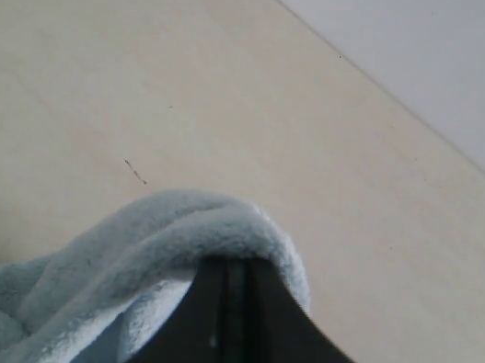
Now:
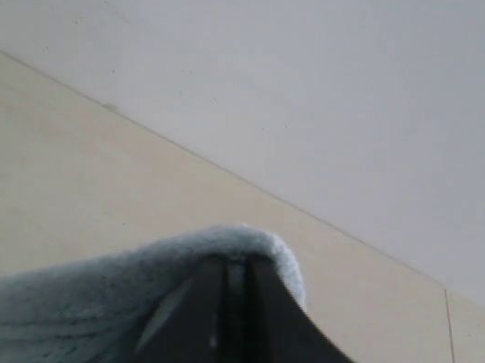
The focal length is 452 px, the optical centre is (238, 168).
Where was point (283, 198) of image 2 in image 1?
[400, 92]
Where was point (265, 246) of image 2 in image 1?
moved
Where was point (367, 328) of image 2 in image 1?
[482, 298]
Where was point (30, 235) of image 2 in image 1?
[22, 100]
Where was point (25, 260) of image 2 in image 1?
[10, 143]
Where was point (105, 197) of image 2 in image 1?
[147, 50]
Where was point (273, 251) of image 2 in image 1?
moved
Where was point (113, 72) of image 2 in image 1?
out of view
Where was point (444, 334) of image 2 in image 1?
out of view
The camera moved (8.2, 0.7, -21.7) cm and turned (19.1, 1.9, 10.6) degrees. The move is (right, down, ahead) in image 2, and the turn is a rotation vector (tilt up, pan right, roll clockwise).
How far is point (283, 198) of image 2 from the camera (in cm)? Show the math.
Same point in image 1: (400, 92)
Lens distortion: small
Corrected for the turn = (400, 92) rotated by (-19.1, -1.9, -10.6) degrees = (379, 216)
Shift in x = 379 - 283 = 96 px
Pixels from centre = 379 - 238 = 141 px
Depth = (focal length * move right - pixels from centre * move ahead) / shift = (452 * 8.2 - 141 * (-21.7)) / 96 = (3706.4 - (-3059.7)) / 96 = 6766.1 / 96 = 70.5 cm
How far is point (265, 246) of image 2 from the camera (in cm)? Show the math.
Same point in image 1: it moved, so can't triangulate
Depth by eye ≈ 11.1 cm
